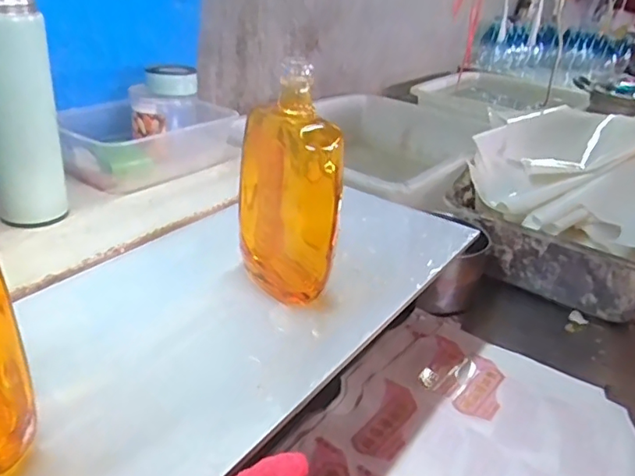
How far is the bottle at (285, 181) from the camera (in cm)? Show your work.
Edge pixels: (291, 58), (291, 303)
True size: about 20.9 cm
Apparent size = 303 - 58 = 245 px
Focal length: about 560 px
Distance = focal length * true size / apparent size = 560 * 20.9 / 245 = 47.8 cm
